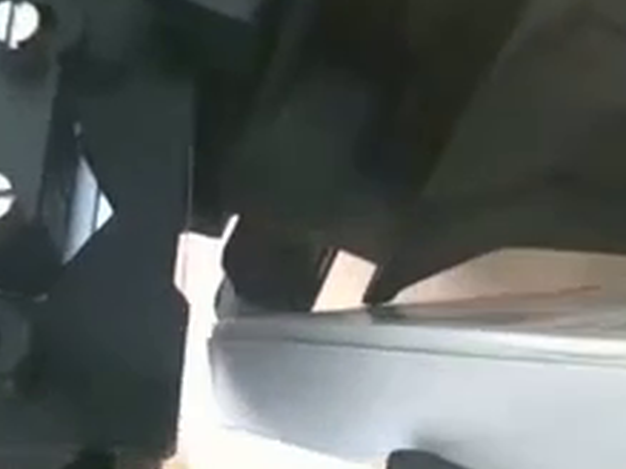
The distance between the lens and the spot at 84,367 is 4 in.
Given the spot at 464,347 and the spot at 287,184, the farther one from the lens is the spot at 287,184.
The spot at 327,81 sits 5 in from the camera.
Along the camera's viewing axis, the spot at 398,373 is 4 in out.
